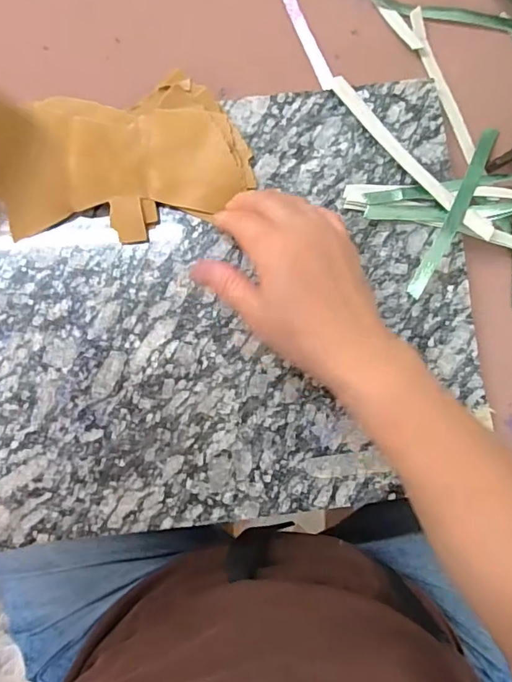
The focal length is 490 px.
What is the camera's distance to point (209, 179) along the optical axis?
35.5 cm

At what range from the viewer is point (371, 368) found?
27.0 cm

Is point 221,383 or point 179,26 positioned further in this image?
point 179,26

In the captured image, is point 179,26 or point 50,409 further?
point 179,26

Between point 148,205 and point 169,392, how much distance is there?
13.4 centimetres

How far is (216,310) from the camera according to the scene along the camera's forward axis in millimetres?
355

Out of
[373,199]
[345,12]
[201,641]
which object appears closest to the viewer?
[201,641]

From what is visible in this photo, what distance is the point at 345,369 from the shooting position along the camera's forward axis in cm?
27.3

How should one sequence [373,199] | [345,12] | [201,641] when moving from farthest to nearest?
1. [345,12]
2. [373,199]
3. [201,641]

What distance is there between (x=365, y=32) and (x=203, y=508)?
1.239 feet

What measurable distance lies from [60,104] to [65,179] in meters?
0.05

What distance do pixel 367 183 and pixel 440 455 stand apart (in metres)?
0.20

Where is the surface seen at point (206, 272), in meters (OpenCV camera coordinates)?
(-0.031, -0.043, 0.312)

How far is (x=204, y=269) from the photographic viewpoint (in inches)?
12.29

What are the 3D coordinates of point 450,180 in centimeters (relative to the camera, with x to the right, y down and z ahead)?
(14.1, -11.6, 35.2)

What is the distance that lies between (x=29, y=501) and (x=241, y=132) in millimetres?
303

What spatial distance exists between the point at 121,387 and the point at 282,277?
0.491ft

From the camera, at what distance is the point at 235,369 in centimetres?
35.1

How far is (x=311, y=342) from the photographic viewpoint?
27.4cm

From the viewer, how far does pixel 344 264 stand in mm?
289

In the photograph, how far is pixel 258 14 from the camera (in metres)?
0.39

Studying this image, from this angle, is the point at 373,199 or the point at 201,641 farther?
the point at 373,199

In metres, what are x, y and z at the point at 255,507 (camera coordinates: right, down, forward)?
(0.000, 0.115, 0.343)
